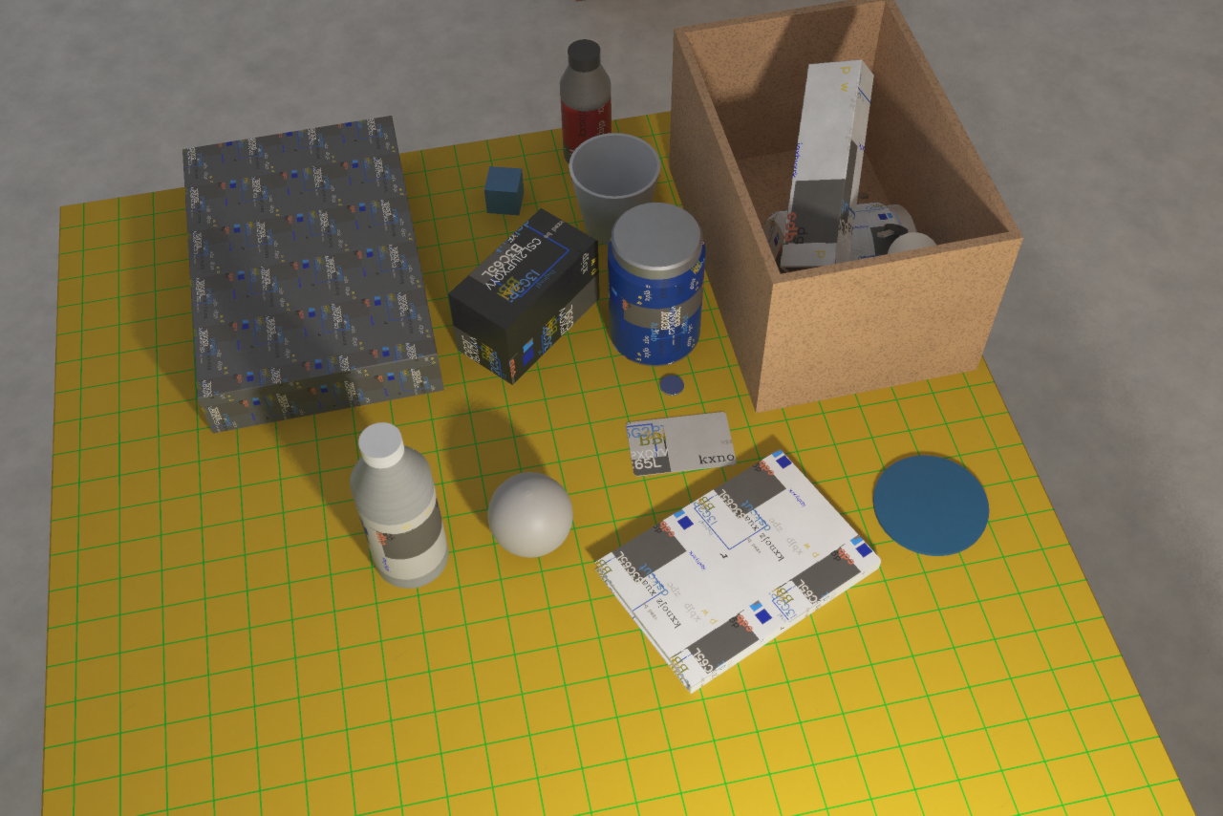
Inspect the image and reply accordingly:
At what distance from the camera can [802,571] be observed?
104.8 centimetres

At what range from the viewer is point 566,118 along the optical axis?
50.17 inches

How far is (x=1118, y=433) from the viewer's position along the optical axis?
1968 millimetres

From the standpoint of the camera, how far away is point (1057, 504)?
1.901 m

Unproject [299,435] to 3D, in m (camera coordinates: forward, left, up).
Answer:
(1.143, 0.264, -0.023)

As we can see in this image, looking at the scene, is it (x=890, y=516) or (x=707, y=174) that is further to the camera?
(x=707, y=174)

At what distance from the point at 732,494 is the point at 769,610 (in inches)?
4.16

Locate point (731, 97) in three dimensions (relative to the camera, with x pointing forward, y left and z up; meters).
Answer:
(1.251, -0.111, 0.288)

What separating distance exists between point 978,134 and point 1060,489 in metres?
0.717

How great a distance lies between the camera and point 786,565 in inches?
41.38

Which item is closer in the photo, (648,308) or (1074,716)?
(1074,716)

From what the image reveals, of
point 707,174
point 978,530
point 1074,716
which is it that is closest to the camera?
point 1074,716

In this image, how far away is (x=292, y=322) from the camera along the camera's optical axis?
1146 millimetres

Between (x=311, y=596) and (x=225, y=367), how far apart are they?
8.29 inches

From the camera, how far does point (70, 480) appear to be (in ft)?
3.673

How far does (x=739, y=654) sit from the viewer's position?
1009 millimetres

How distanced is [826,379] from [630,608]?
261 mm
